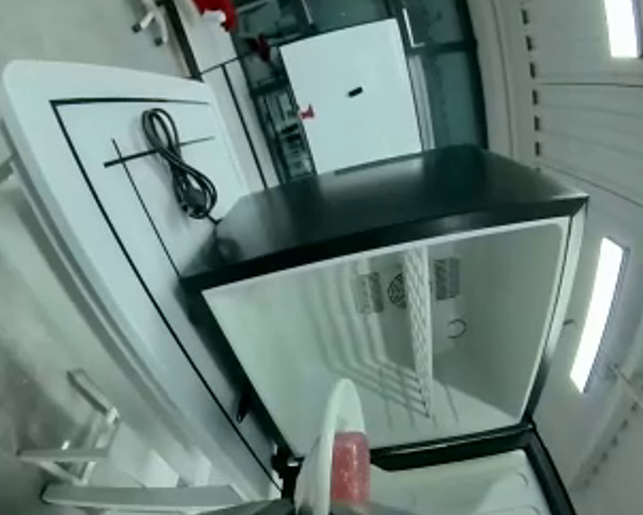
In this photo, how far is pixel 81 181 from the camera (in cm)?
27.8

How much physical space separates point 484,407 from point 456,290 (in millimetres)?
224

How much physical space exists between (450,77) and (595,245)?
1.98m

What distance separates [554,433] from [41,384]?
417.9cm

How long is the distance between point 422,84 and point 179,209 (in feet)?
10.56

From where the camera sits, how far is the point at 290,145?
125.50 inches

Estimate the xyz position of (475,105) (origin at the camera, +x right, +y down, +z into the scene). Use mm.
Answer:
(1498, -1551, 3036)

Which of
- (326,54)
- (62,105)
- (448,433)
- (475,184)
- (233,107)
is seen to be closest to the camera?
(62,105)

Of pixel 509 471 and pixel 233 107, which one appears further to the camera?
pixel 233 107

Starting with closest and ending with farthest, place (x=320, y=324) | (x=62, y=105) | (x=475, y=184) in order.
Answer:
(x=62, y=105) → (x=475, y=184) → (x=320, y=324)

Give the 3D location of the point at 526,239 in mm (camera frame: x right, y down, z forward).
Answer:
(265, -33, 389)

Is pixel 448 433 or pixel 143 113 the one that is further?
pixel 448 433

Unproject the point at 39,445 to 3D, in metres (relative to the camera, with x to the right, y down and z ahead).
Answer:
(-0.843, 0.508, 0.649)

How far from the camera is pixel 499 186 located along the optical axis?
14.29 inches

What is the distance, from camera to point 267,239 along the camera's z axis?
1.240ft

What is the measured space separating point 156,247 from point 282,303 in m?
0.29

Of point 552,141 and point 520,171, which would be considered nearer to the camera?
point 520,171

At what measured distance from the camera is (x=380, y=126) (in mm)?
2639

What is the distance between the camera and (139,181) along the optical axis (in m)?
0.37

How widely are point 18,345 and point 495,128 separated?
376.6 centimetres

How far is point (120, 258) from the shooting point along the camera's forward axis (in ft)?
1.01

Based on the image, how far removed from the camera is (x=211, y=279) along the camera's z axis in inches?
13.61

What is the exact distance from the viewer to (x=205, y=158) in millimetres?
578
